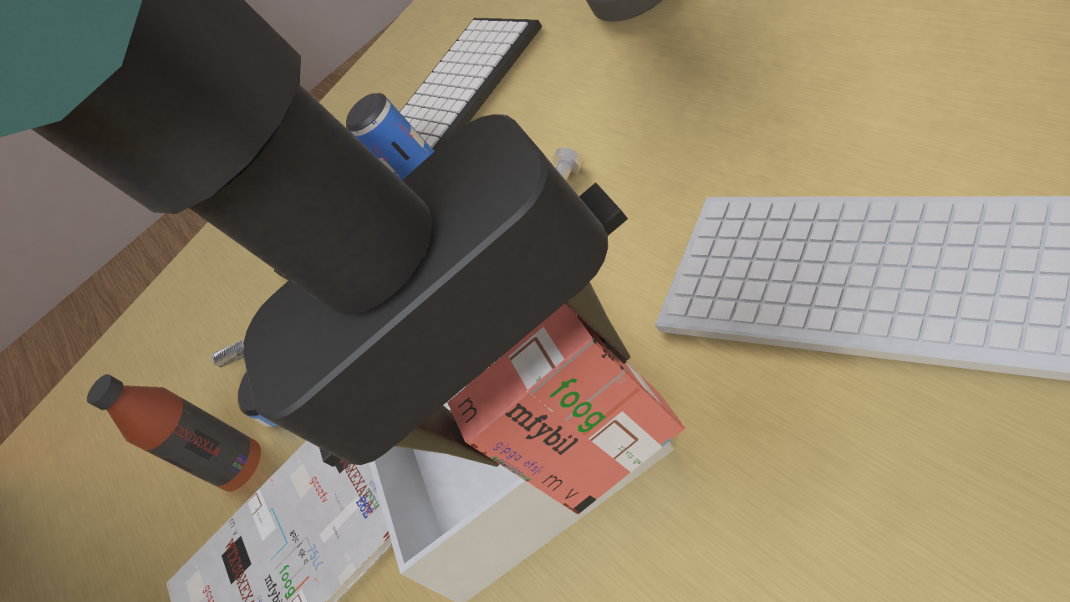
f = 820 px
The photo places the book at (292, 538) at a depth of 74.0 centimetres.
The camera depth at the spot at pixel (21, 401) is 322.0 centimetres.
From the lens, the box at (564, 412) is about 31.1 centimetres away.
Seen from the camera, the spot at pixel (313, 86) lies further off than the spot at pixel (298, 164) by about 322.6 centimetres.
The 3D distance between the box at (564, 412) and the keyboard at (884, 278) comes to 34.9 centimetres.
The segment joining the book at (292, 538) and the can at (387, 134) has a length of 41.0 centimetres.
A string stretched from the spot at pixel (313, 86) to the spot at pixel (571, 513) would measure 316.4 centimetres.
